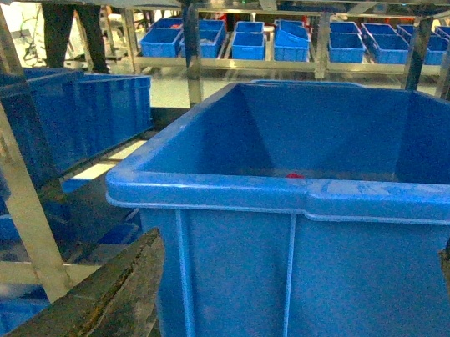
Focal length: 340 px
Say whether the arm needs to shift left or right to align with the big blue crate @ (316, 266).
Right
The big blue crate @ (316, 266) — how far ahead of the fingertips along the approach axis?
2.8 in
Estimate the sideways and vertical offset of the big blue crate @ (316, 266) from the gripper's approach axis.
Right: 0.7 in and down: 3.4 in
